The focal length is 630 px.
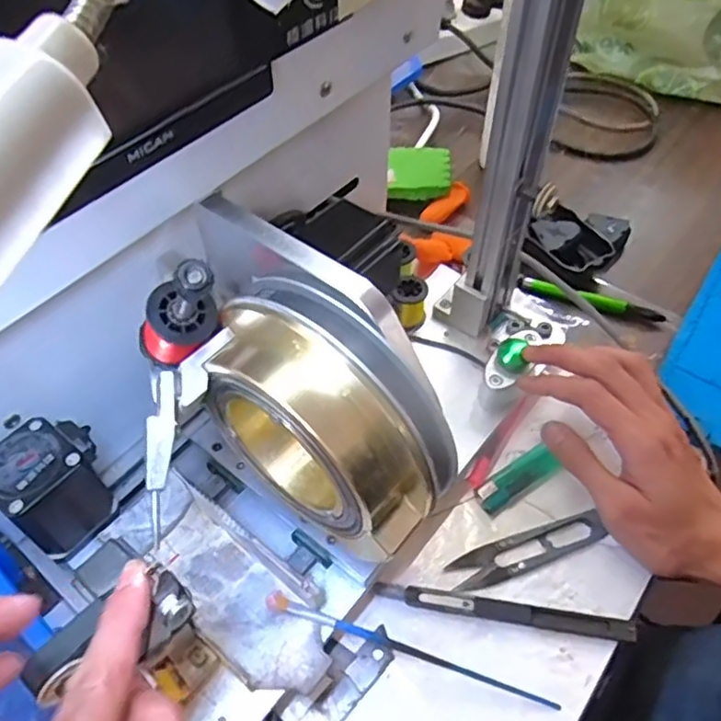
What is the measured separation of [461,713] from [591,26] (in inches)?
28.29

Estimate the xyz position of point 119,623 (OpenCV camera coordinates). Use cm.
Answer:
(-7.9, 8.6, 20.6)

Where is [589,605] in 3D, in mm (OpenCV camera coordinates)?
(134, 143, 369)

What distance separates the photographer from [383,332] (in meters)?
0.233

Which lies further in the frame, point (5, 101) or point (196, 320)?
point (196, 320)

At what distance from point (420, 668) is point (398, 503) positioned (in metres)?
0.146

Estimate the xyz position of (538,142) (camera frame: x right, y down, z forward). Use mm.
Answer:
(101, -124, 360)

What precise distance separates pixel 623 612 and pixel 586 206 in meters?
0.366

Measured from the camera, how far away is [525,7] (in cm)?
29.4

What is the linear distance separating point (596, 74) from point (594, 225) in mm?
278

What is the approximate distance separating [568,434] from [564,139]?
39.7 centimetres

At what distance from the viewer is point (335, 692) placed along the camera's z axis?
34.2 centimetres

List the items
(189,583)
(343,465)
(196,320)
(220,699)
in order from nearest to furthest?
1. (343,465)
2. (196,320)
3. (220,699)
4. (189,583)

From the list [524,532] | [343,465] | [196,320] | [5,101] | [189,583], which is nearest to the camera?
[5,101]

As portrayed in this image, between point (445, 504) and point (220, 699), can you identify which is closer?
point (220, 699)

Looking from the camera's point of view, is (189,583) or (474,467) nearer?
(189,583)

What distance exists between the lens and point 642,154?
62.4cm

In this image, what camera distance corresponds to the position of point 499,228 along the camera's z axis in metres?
0.399

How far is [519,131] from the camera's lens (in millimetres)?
346

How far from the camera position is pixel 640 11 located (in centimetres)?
66.6

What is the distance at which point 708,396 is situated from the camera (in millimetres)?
443

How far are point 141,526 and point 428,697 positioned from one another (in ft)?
0.594

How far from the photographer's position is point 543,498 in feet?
1.339
